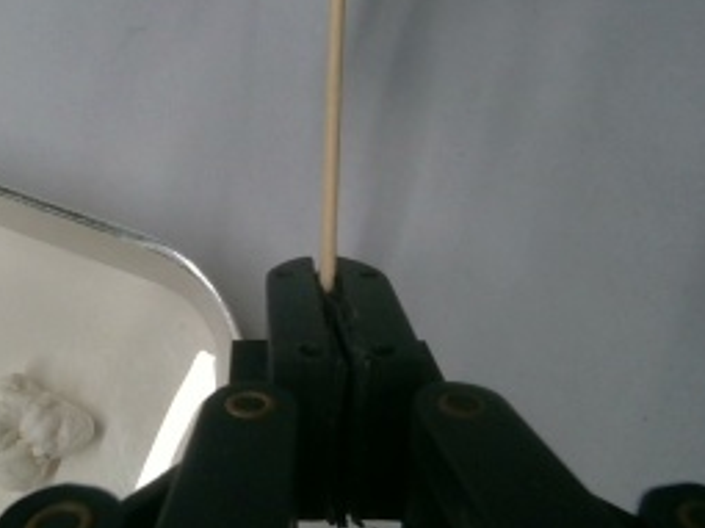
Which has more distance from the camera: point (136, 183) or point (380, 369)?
point (136, 183)
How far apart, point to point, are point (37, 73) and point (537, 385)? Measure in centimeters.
14.0
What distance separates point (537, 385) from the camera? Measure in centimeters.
13.4
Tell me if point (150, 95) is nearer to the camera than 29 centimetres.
yes
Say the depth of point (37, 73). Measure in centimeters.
14.3
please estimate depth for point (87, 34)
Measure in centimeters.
14.4
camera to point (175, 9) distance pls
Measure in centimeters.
14.4
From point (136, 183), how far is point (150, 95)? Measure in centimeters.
2.2
